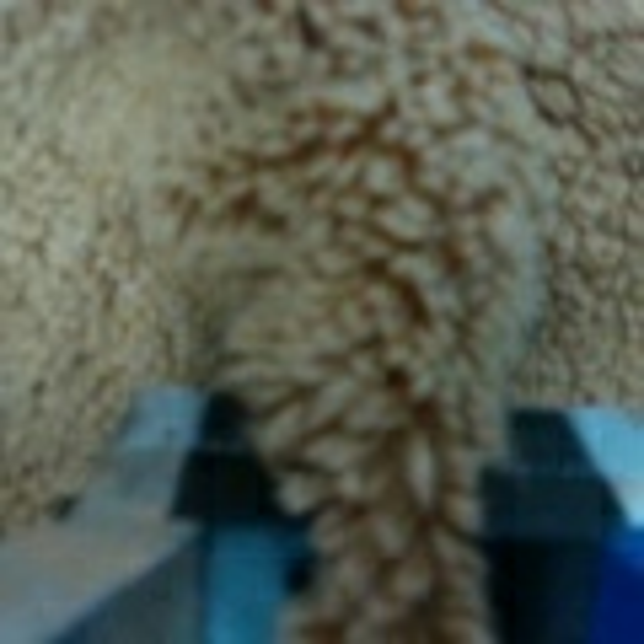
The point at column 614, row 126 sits 141 millimetres from the camera.
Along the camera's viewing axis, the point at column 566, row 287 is 144 millimetres out.
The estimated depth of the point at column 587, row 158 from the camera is 142 millimetres.
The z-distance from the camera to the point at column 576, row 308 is 145 millimetres.
